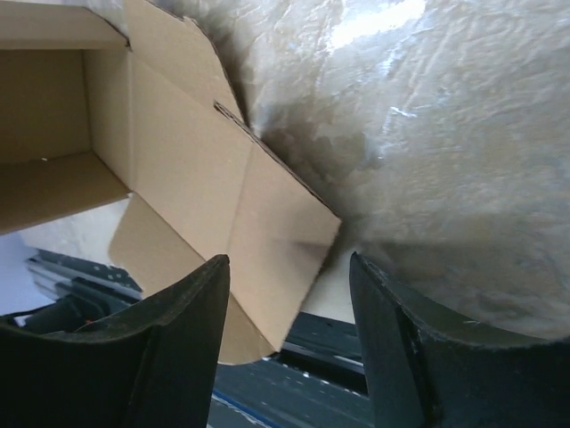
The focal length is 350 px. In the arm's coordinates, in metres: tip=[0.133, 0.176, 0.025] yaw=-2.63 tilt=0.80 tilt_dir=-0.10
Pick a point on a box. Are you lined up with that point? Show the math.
Box: pixel (109, 119)
Spot straight below the gripper: (314, 245)
Offset right in the picture: about -0.177 m
Offset up in the picture: about 0.038 m
Picture right, in the arm's axes = (cos(yaw), sin(yaw)) = (cos(-2.63), sin(-2.63)) = (-0.872, -0.490)
Picture up, in the arm's axes = (-sin(yaw), cos(yaw)) = (0.490, -0.872)
Move = offset right * picture right + offset up * picture up = -0.177 * (-0.872, -0.490) + 0.038 * (0.490, -0.872) = (0.173, 0.054) m
Goal = tip + move = (0.133, 0.176) + (0.173, 0.054) = (0.306, 0.230) m
Length of the move = sqrt(0.173^2 + 0.054^2) = 0.181 m
Lined up (within 0.02 m)? 0.181 >= 0.02, so no
